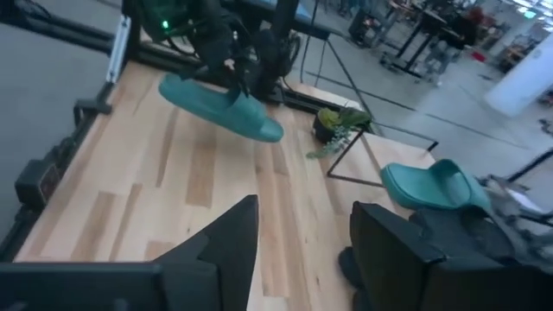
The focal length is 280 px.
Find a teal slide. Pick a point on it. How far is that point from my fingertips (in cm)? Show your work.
Where the fingertips would meet: pixel (304, 204), depth ≈ 10.9 cm
Teal slide: pixel (229, 109), depth ≈ 52.8 cm
Forward = object depth - fingertip depth = 52.8 - 10.9 = 41.9 cm
Right of the fingertips ≈ -10.1 cm
Down from the fingertips ≈ -10.8 cm
Distance = sqrt(forward^2 + right^2 + down^2) = sqrt(41.9^2 + (-10.1)^2 + (-10.8)^2) = 44.4 cm
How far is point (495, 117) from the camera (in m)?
5.09
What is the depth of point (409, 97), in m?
4.23
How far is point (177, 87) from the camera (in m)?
0.49
